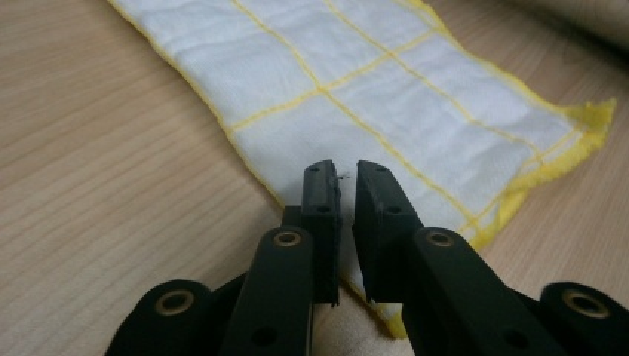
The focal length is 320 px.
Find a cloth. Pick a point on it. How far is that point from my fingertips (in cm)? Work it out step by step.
Where the fingertips would meet: pixel (342, 199), depth ≈ 11.4 cm
Cloth: pixel (343, 80), depth ≈ 14.6 cm
Ahead = object depth − fingertip depth = 14.6 − 11.4 = 3.2 cm
Right of the fingertips ≈ 0.3 cm
Down from the fingertips ≈ -5.2 cm
Total distance = √(ahead² + right² + down²) = √(3.2² + 0.3² + (-5.2)²) = 6.1 cm
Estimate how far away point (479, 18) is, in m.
0.206
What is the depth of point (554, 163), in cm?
14.0
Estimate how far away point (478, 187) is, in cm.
12.7
